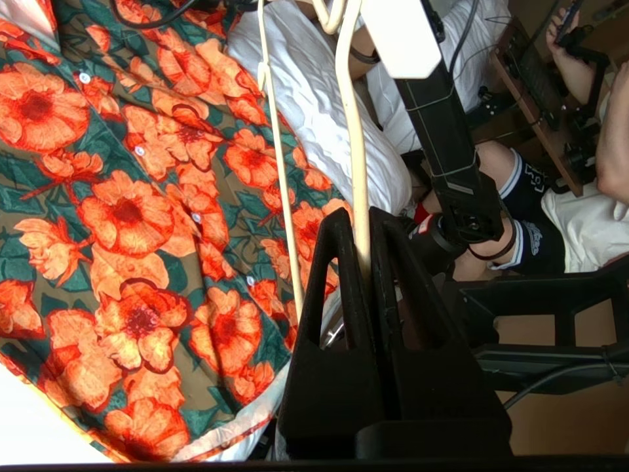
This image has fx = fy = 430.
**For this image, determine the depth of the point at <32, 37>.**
0.477 m

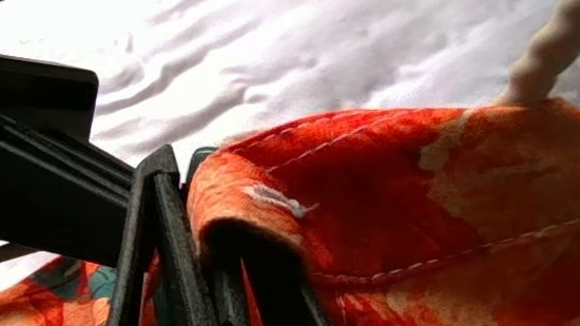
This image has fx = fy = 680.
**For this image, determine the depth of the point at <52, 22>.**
0.688 m

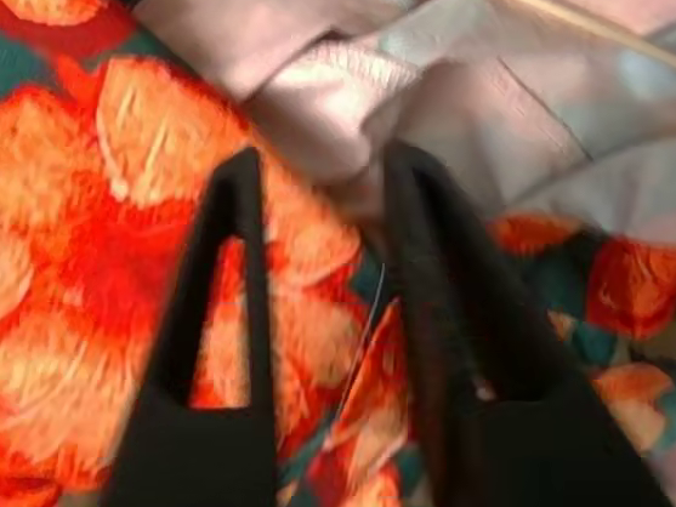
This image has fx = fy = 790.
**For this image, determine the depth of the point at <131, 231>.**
0.174 m

